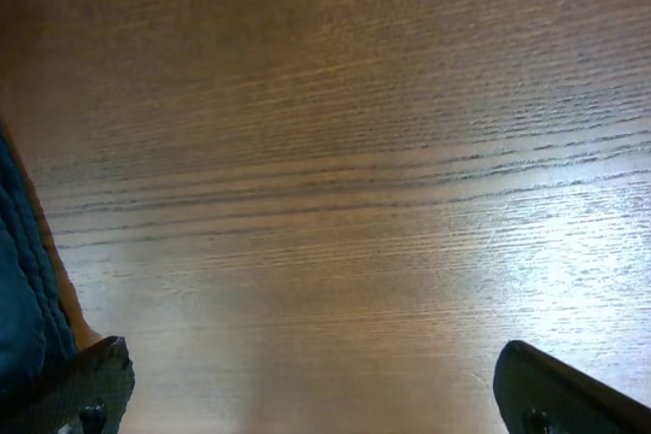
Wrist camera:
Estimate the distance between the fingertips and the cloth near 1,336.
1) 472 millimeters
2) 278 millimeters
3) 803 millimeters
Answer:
2) 278 millimeters
